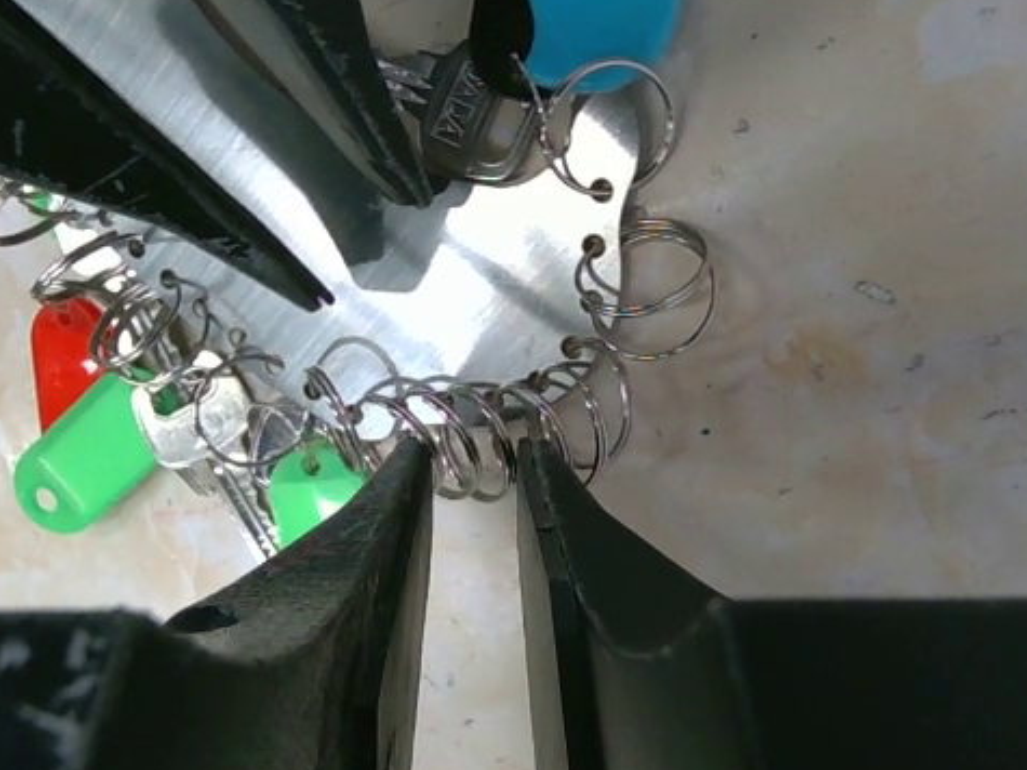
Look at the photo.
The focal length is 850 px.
Which is nearer to bumping into the top border of the picture: the green tag at x=314, y=483 or the red tag at x=63, y=366? the red tag
Trimming the picture strip by strip from its top, does the green tag at x=314, y=483 survive longer than the red tag at x=63, y=366? yes
If the camera turned toward the green tag at x=314, y=483 and badly overshot, from which edge of the view would the green tag at x=314, y=483 leave, right or left? right
Which direction would be a mistaken instruction for sliding from the green tag at x=314, y=483 over to the red tag at x=63, y=366 in this image, left or right? right
